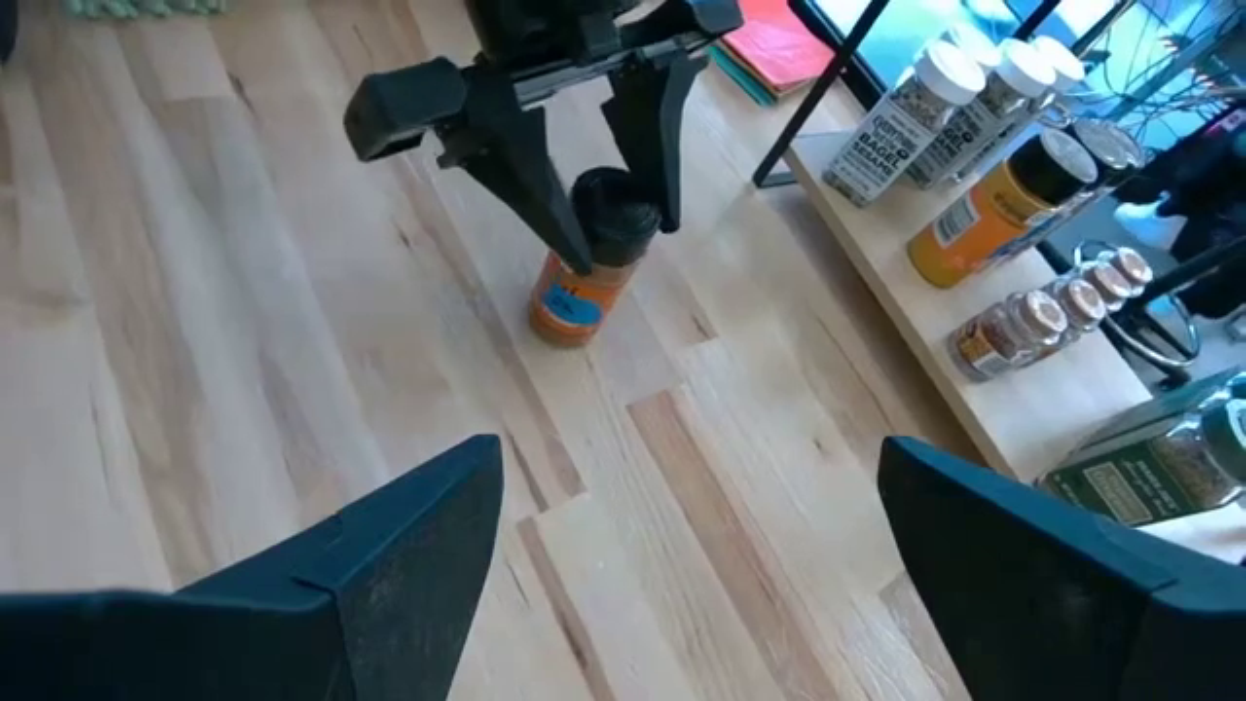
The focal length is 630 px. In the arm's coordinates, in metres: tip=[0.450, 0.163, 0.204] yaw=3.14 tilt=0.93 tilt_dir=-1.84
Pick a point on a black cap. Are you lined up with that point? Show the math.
Black cap: at (1054, 168)
Going straight down, the gripper lands at: (501, 616)
Offset right in the image ≈ 0.277 m
Offset up in the image ≈ 0.240 m
Image right, in the arm's axes = (cos(yaw), sin(yaw)) = (cos(3.14), sin(3.14)) = (-1.000, 0.002)
Image up, in the arm's axes = (-sin(yaw), cos(yaw)) = (-0.002, -1.000)
Move = offset right × image right + offset up × image up = 0.277 × (-1.000, 0.002) + 0.240 × (-0.002, -1.000) = (-0.277, -0.239) m
Goal = tip + move = (0.450, 0.163) + (-0.277, -0.239) = (0.173, -0.076) m
Distance to move = √((-0.277)² + (-0.239)²) = 0.366 m
Lined up (within 0.02 m)? 0.366 ≥ 0.02, so no
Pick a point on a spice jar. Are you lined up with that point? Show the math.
Spice jar: at (898, 129)
Going straight down, the gripper lands at: (501, 616)
Offset right in the image ≈ 0.211 m
Offset up in the image ≈ 0.292 m
Image right, in the arm's axes = (cos(yaw), sin(yaw)) = (cos(3.14), sin(3.14)) = (-1.000, 0.002)
Image up, in the arm's axes = (-sin(yaw), cos(yaw)) = (-0.002, -1.000)
Move = offset right × image right + offset up × image up = 0.211 × (-1.000, 0.002) + 0.292 × (-0.002, -1.000) = (-0.212, -0.292) m
Goal = tip + move = (0.450, 0.163) + (-0.212, -0.292) = (0.238, -0.129) m
Distance to move = √((-0.212)² + (-0.292)²) = 0.361 m
Lined up (within 0.02 m)? 0.361 ≥ 0.02, so no
